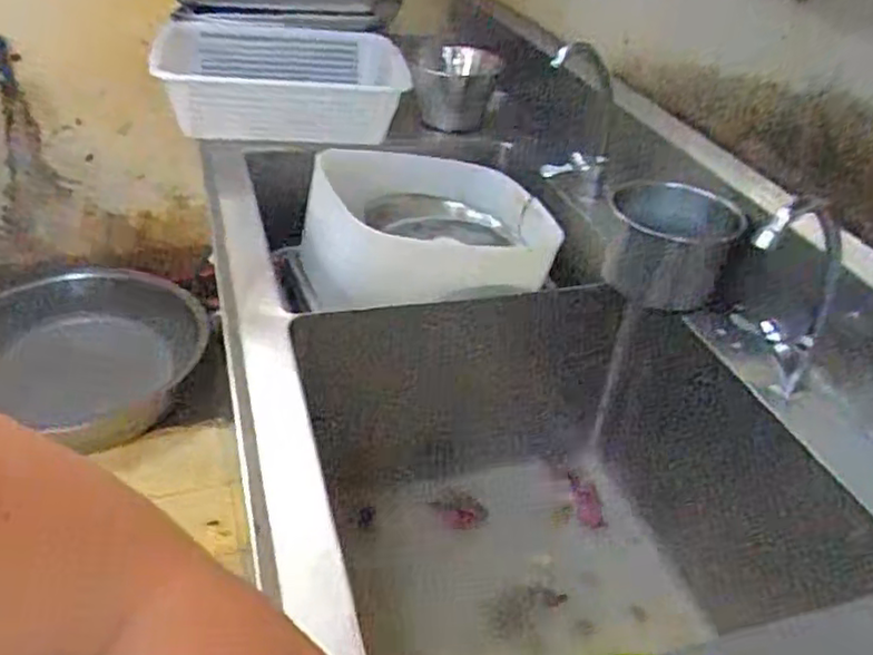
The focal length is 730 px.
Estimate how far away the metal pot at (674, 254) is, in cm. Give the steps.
Opposite edges: (612, 230), (746, 230)
True size: about 18.7 cm
Size in pixels = 746 - 612 = 134 px
Depth = focal length * true size / size in pixels = 730 * 18.7 / 134 = 101.9 cm
